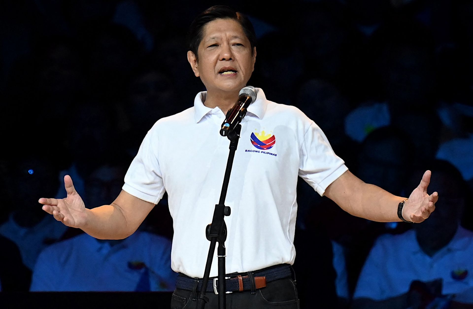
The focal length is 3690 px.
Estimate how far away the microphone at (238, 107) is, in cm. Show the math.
Edges: (252, 86), (222, 136)
Physical size across the view ≈ 14.3 cm
Apparent size = √((252 − 222)² + (136 − 86)²) = 58 px
Depth = focal length × physical size ÷ apparent size = 3690 × 14.3 ÷ 58 = 909.8 cm
